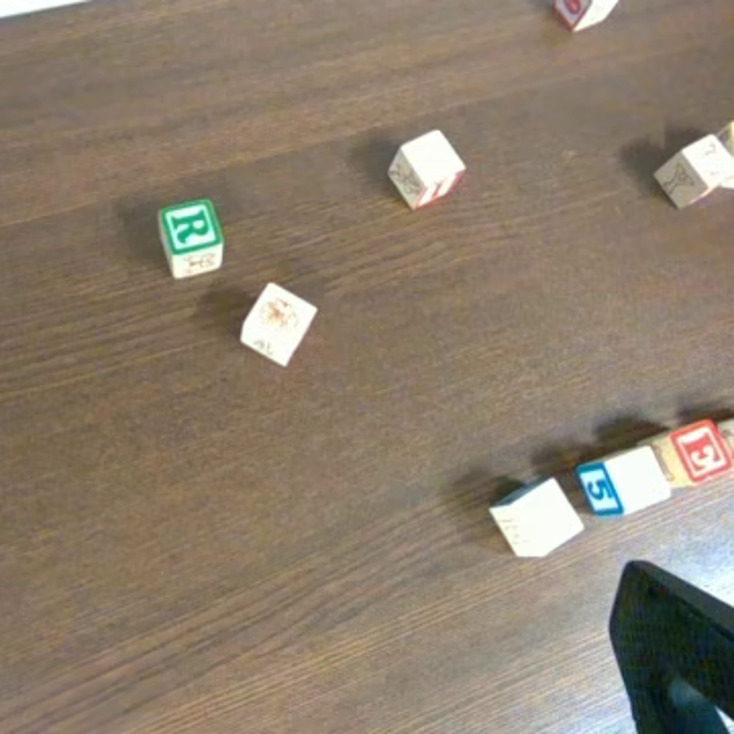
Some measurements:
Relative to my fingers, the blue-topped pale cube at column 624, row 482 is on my right.
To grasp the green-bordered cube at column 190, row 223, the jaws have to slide left.
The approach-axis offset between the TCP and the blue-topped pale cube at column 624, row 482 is 22.3 cm.
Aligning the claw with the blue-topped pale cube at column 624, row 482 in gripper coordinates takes 18.0 cm right and 14.0 cm down.
